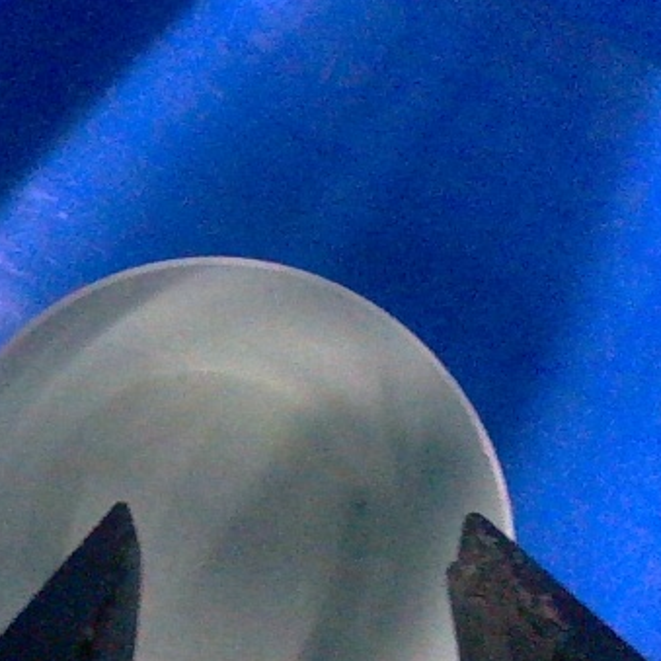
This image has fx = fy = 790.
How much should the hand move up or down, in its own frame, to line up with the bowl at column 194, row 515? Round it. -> Shift 6cm down.
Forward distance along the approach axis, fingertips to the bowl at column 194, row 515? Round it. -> 7cm more.
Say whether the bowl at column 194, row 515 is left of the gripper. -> yes
